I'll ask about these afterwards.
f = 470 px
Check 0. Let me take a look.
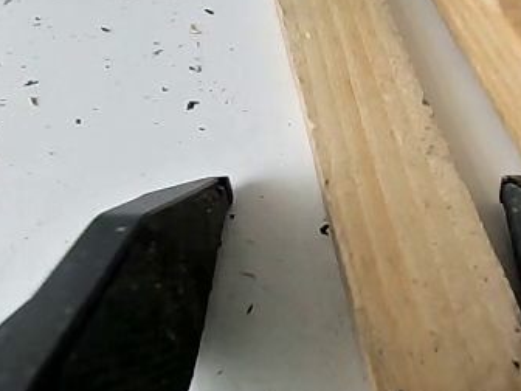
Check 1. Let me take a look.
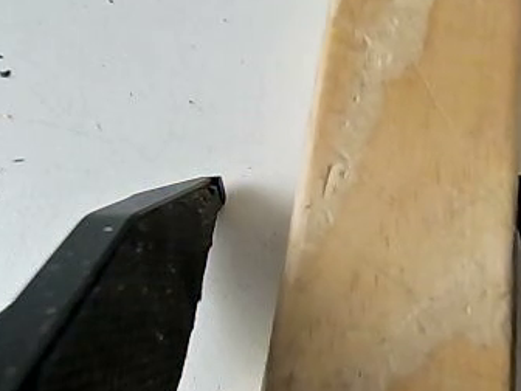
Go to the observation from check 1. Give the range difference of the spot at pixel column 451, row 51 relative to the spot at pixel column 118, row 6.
about -37 mm
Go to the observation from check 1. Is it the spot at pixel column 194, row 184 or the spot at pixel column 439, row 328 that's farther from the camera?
the spot at pixel column 194, row 184
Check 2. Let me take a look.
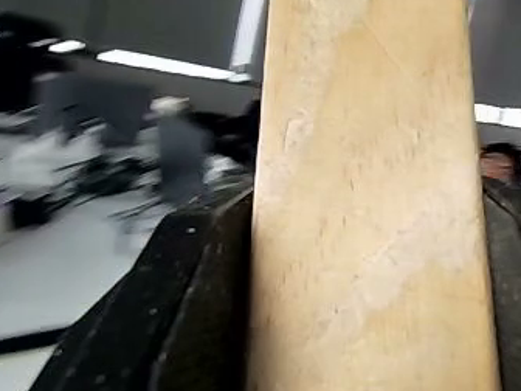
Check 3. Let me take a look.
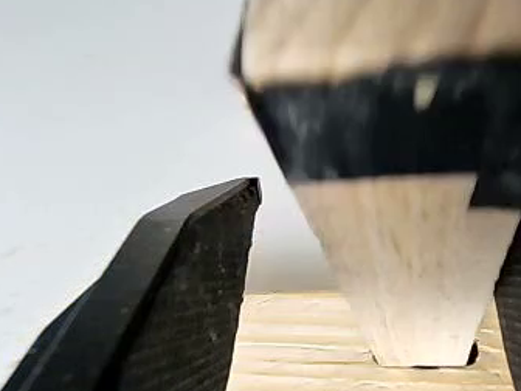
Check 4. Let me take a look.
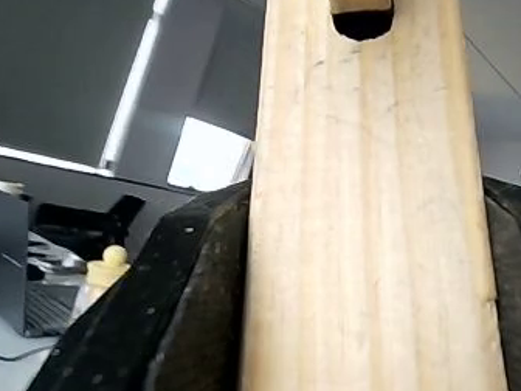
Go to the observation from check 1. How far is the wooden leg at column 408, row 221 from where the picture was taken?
about 77 mm
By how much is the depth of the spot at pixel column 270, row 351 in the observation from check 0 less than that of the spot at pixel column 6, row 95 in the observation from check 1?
35 mm
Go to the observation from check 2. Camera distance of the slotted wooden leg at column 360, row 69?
about 81 mm
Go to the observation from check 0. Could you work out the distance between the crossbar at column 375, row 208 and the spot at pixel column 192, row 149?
about 44 mm
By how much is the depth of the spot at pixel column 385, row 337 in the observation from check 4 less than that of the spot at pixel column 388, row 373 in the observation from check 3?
59 mm
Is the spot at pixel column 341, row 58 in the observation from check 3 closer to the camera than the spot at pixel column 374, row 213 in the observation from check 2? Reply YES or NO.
YES
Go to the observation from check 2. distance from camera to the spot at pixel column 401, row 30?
about 81 mm
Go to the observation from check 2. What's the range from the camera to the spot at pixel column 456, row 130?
about 75 mm
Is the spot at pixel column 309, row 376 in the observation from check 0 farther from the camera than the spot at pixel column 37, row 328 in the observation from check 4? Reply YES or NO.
NO
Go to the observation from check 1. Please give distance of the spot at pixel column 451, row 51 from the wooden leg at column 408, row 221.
about 33 mm
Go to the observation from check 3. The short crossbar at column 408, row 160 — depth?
about 50 mm
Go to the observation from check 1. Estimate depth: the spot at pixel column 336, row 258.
about 78 mm
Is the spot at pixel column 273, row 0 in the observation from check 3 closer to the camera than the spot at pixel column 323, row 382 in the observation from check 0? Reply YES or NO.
YES
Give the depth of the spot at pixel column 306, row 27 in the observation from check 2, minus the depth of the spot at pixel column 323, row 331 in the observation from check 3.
-55 mm
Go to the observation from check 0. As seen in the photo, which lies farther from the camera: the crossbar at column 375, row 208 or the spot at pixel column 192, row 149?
the spot at pixel column 192, row 149
